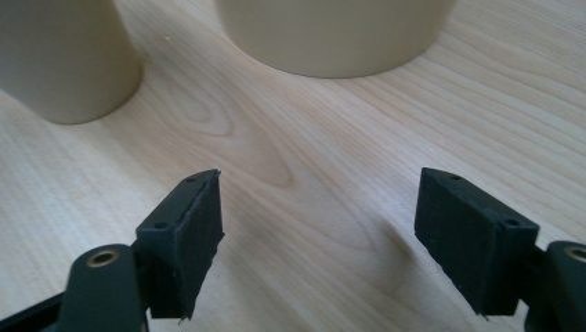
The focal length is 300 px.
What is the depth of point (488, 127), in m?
0.133
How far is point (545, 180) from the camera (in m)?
0.121
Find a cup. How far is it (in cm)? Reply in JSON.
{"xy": [319, 38], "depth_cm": 12.7}
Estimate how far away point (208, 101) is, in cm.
14.2
